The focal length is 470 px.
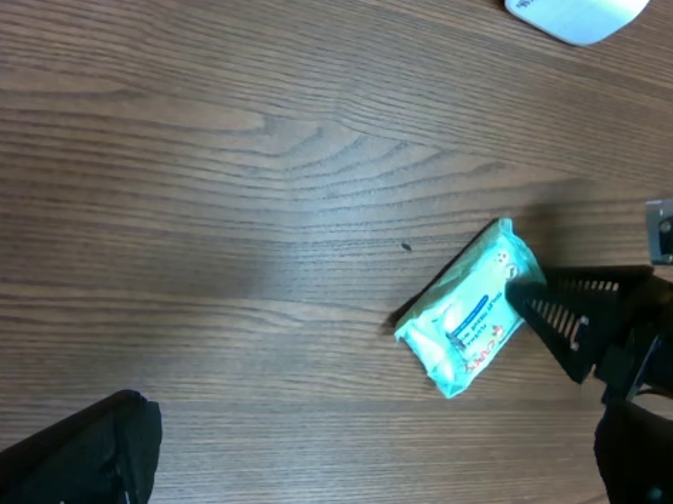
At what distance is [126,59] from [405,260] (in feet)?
0.727

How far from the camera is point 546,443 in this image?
15.41 inches

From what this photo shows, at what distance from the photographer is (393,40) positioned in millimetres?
327

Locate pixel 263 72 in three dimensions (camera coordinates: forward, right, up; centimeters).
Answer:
(30.7, -4.7, 11.7)

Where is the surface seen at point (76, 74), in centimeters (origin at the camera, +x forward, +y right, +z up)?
(28.2, -15.1, 10.3)

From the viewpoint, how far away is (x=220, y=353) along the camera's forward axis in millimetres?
316

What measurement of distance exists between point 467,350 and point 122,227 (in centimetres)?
24.5

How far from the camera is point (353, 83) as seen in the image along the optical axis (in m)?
0.322

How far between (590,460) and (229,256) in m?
0.370

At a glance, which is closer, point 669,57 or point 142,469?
point 142,469

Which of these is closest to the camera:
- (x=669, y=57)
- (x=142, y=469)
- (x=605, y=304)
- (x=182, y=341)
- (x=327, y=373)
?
(x=142, y=469)

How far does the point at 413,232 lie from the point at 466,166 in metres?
0.066

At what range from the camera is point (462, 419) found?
36.7 cm

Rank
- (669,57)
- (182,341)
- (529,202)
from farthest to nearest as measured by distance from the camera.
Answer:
(669,57)
(529,202)
(182,341)

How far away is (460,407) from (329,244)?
17.2cm

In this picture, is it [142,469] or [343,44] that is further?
[343,44]

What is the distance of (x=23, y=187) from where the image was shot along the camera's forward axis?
280mm

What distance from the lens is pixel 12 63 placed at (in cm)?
27.4

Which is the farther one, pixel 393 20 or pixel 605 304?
pixel 393 20

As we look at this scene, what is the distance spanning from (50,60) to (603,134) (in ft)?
1.325

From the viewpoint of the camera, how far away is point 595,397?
1.313 ft

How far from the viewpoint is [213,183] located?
30.5cm

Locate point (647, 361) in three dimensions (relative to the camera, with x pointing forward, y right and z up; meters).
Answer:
(0.262, 0.187, -0.066)
